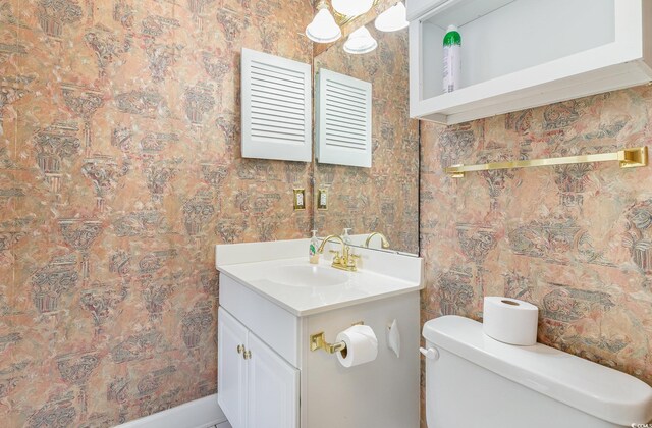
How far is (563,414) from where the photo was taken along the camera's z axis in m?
0.74

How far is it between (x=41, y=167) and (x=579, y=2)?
5.96 ft

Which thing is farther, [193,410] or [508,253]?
[193,410]

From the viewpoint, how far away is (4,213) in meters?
1.20

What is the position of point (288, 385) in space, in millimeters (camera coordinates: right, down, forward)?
(-114, 526, 1013)

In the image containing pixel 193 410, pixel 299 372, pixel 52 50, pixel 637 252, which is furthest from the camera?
pixel 193 410

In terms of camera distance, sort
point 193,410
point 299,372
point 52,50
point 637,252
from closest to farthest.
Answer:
point 637,252 < point 299,372 < point 52,50 < point 193,410

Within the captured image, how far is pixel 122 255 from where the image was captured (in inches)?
55.6

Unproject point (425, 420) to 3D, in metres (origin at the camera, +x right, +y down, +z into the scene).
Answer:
(0.38, 0.79, 1.27)

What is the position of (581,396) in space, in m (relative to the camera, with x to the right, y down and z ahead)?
(0.54, 0.39, 0.71)

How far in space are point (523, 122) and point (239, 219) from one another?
50.3 inches

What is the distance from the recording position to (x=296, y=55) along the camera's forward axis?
184 centimetres

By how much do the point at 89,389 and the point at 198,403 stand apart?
47 cm

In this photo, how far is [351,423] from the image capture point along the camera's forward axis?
1.07 meters

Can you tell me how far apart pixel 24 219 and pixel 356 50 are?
1.54 metres

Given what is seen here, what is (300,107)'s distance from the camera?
5.92 feet

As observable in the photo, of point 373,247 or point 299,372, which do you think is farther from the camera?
point 373,247

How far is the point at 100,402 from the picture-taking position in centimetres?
139

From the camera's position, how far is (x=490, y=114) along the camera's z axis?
1031 mm

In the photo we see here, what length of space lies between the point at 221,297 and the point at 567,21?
5.38ft

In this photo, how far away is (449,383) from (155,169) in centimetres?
142

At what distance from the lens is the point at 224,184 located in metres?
1.64

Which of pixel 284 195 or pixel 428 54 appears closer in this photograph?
pixel 428 54
